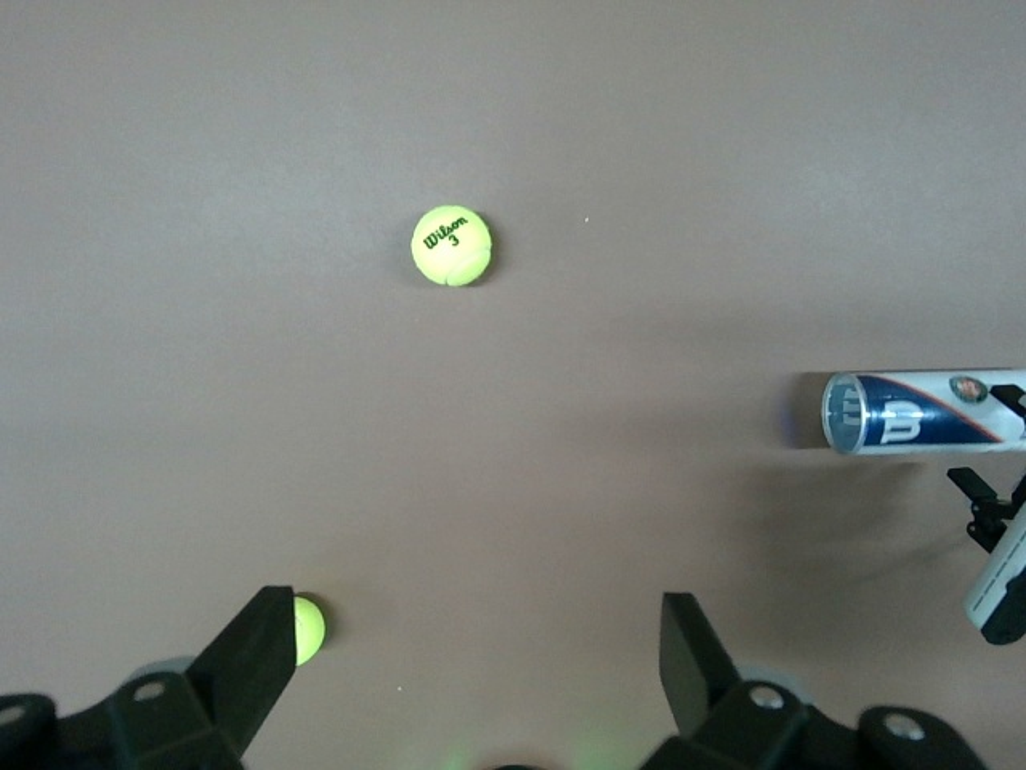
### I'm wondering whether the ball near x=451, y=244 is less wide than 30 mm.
No.

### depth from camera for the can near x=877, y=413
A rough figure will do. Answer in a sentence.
The camera is 486 mm from the can near x=877, y=413.

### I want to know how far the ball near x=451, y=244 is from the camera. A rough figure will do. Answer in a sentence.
I'd say 516 mm.

